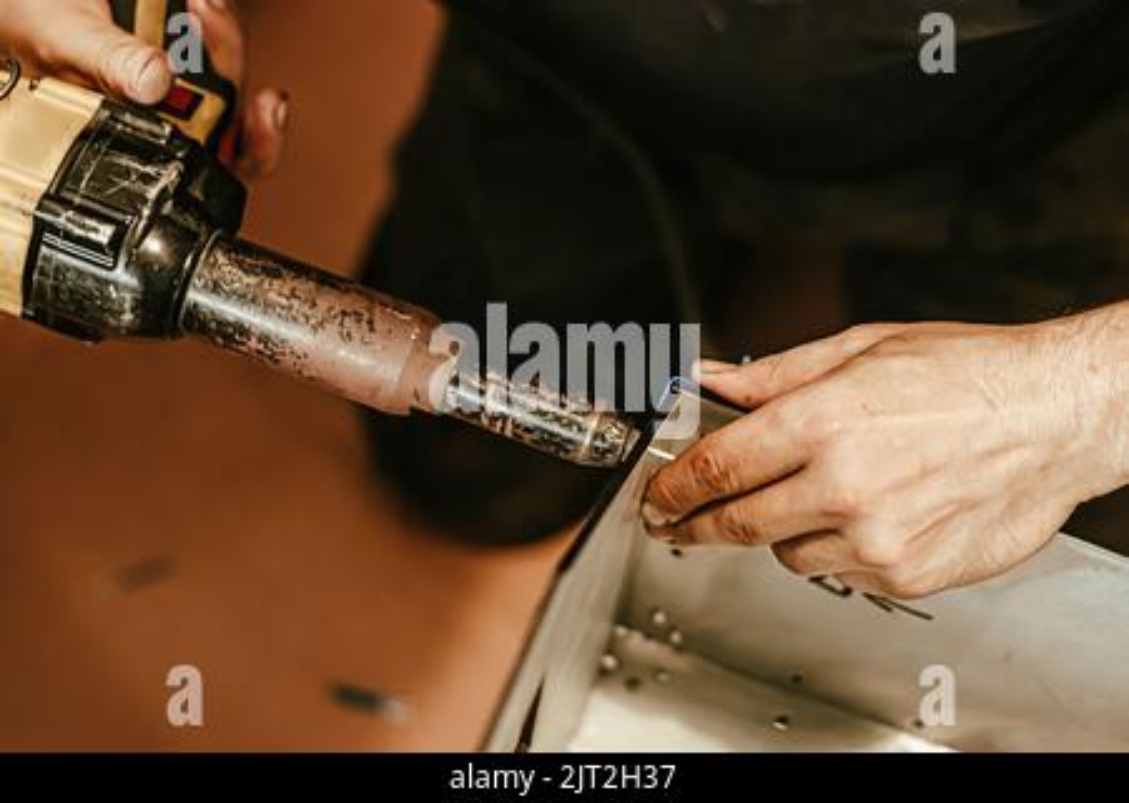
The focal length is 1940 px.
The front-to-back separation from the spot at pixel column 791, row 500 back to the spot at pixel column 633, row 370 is 11.4 inches.
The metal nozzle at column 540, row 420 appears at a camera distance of 25.8 inches.
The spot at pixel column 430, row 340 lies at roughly 25.6 inches from the camera.
